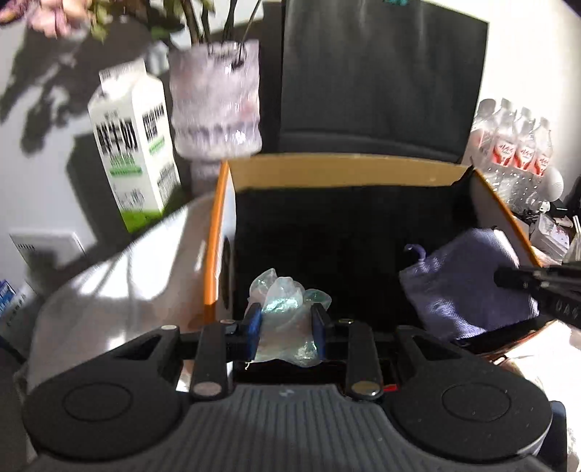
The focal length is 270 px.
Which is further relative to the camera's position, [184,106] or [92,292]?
[184,106]

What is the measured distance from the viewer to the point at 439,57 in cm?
22.2

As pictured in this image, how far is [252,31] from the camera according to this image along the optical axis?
0.28 meters

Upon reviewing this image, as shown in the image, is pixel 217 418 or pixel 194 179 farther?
pixel 194 179

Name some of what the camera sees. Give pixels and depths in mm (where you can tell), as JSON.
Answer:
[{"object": "crumpled clear plastic wrapper", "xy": [287, 301]}, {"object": "open orange-rimmed cardboard box", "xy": [218, 232], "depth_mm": 207}]

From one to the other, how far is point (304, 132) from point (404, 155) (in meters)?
0.13

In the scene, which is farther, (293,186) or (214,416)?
(293,186)

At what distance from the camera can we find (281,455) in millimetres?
39

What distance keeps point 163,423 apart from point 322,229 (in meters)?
0.24

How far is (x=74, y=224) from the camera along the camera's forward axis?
54.9 centimetres

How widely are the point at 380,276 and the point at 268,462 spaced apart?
0.734 feet

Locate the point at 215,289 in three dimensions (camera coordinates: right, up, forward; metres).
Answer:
(-0.050, -0.032, 0.180)

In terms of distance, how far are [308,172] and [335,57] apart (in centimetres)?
13.6

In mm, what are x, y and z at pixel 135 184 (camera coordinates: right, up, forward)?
(-182, 71, 281)

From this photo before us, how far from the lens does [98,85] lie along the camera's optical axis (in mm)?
329

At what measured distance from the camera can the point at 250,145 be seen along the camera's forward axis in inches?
12.36

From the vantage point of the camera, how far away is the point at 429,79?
0.24 metres

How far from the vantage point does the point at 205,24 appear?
0.20 meters
